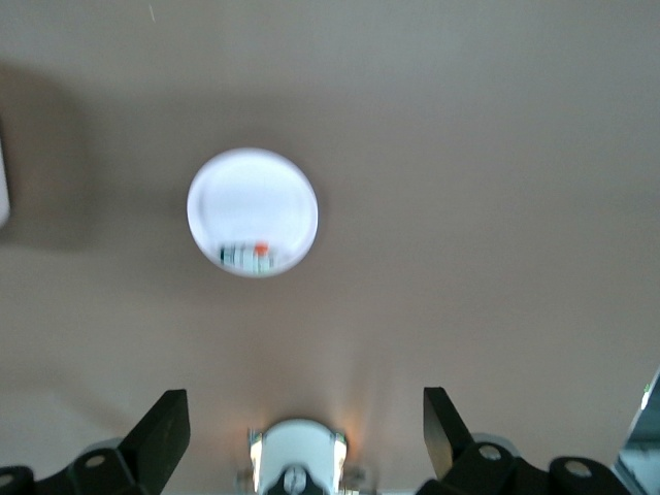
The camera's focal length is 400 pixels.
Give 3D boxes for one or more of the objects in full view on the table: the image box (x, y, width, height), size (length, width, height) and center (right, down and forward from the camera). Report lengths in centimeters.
white round plate: [188, 148, 130, 129]; [18.0, 17.7, 3.3]; [-11.0, -4.7, 57.0] cm

